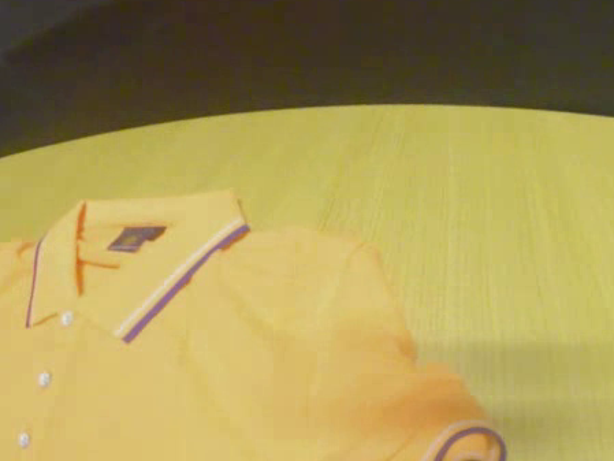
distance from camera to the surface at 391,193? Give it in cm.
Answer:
28.2 centimeters.
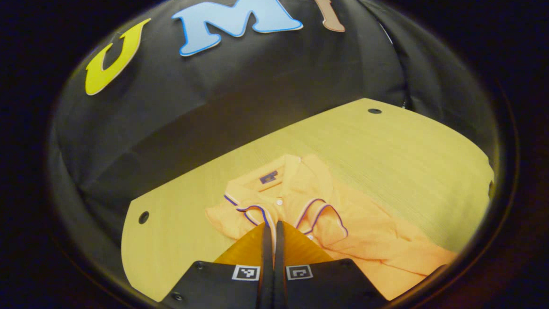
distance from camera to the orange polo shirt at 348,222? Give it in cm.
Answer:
17.4 centimeters.
